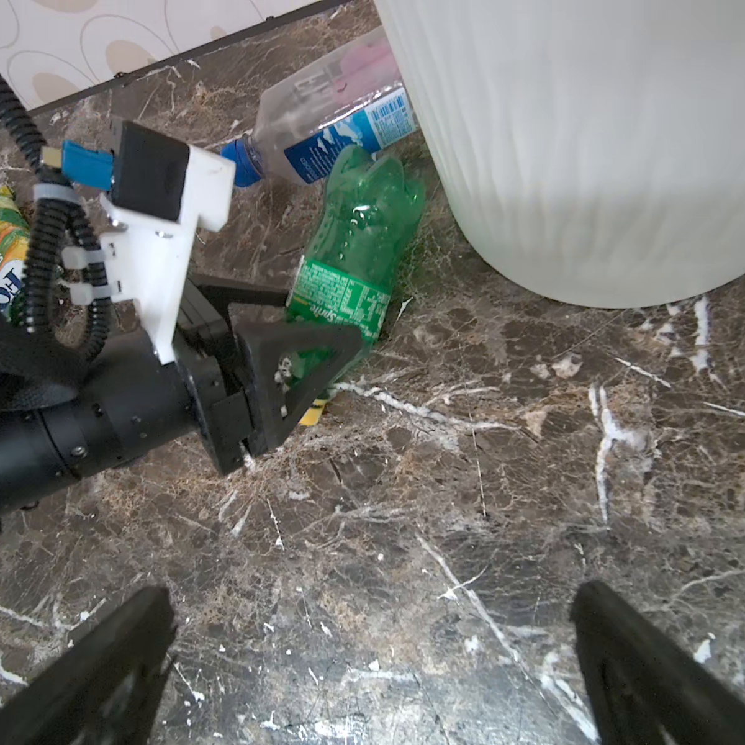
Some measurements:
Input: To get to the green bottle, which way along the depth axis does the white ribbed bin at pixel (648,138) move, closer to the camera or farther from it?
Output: Farther.
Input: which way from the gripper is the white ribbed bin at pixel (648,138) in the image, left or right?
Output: Right.
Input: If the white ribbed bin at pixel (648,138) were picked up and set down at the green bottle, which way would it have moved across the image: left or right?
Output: Left.
